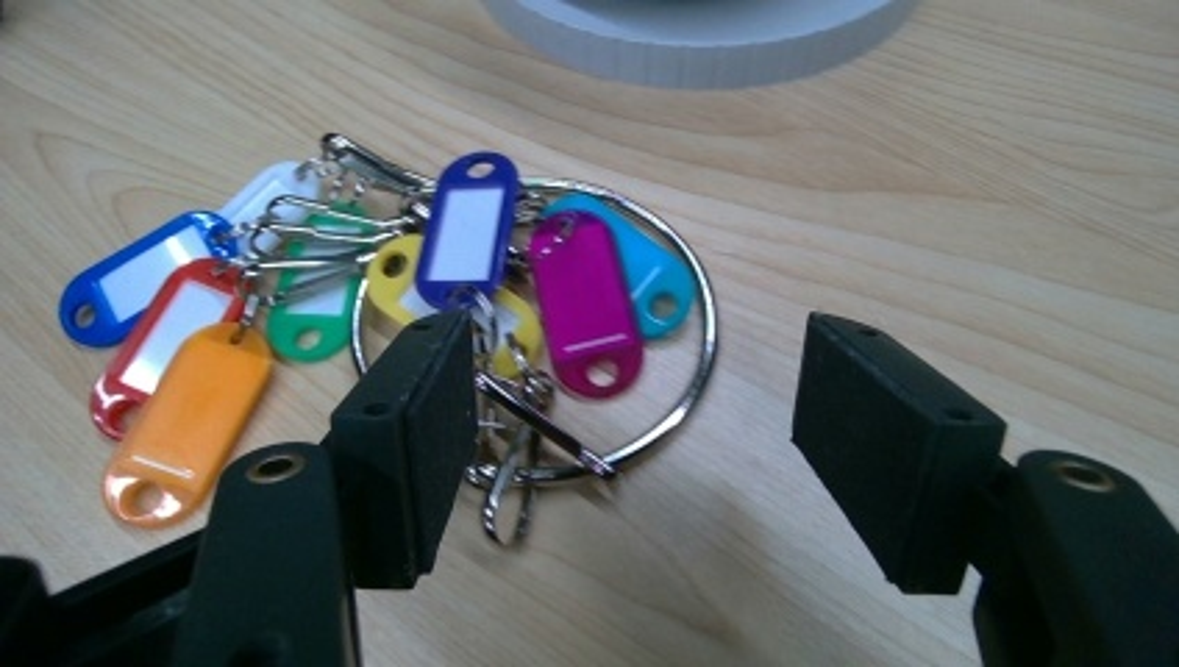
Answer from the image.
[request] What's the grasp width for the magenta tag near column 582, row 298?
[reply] Around 0.020 m.
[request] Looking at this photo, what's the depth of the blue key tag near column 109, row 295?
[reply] Around 0.153 m.
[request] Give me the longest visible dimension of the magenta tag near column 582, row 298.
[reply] Around 0.046 m.
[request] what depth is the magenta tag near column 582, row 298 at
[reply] Around 0.142 m.
